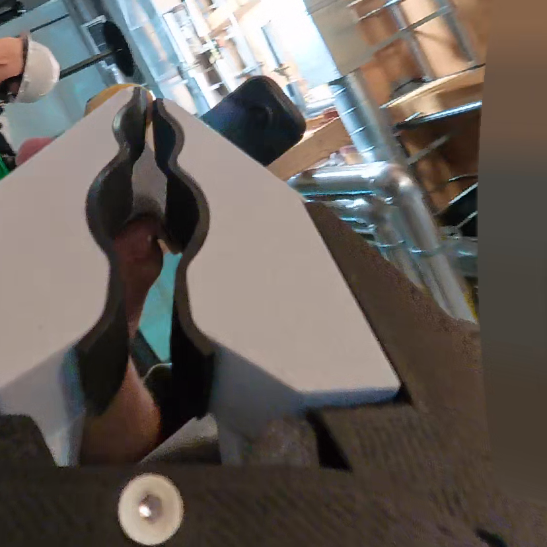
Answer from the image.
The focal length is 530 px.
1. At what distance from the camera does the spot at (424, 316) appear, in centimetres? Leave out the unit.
8.4
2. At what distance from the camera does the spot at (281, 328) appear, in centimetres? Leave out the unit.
7.7
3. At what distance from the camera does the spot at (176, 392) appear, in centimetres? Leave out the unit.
42.3
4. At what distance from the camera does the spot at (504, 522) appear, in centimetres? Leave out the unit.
6.7
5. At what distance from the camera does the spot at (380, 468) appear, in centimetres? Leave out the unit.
6.8
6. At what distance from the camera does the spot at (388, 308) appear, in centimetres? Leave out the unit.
8.3
